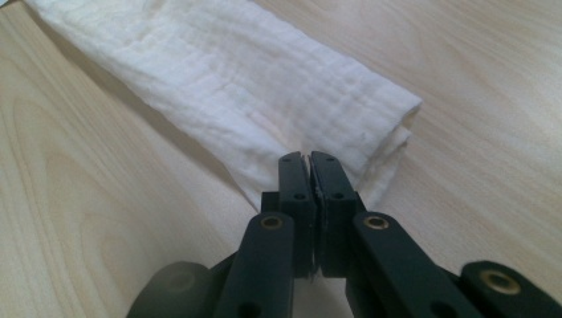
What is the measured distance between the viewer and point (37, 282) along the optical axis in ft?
0.351

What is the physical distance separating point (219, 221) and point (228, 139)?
0.110ft

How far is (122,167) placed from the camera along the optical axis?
0.127 m

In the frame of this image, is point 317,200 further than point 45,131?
No

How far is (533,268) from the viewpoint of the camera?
10.4 cm

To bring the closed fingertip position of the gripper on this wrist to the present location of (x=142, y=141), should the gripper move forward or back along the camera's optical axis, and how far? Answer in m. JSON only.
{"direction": "forward", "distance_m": 0.020}

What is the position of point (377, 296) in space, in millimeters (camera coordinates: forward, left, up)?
(61, -20, -29)

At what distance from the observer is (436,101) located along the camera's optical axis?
0.138 meters

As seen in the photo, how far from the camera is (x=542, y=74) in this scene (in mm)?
142

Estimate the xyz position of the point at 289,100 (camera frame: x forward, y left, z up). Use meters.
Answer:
(0.119, -0.004, 0.024)

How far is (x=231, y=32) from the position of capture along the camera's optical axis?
149 millimetres

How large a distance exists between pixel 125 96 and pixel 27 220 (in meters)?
0.068

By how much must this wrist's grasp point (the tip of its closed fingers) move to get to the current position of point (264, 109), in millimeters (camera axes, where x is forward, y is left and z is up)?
(9, 16, 27)

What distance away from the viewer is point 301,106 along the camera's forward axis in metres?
0.115

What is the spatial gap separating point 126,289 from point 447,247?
0.395ft

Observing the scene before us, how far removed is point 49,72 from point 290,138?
5.55 inches

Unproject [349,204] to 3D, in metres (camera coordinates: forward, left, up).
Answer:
(0.075, -0.018, -0.012)

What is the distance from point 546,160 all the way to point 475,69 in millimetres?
54

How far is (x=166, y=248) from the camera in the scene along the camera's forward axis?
111mm

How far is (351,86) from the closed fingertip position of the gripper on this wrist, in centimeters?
4.1

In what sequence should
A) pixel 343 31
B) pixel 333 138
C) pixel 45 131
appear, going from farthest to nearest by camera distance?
pixel 343 31, pixel 45 131, pixel 333 138

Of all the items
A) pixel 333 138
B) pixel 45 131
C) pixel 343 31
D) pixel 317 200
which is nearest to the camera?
pixel 317 200

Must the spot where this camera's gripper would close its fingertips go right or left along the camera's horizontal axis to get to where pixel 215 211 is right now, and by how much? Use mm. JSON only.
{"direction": "left", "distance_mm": 35}

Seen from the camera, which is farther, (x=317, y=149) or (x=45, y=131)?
(x=45, y=131)

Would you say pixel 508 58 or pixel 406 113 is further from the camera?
pixel 508 58

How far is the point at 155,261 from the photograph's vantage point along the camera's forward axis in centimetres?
10.9
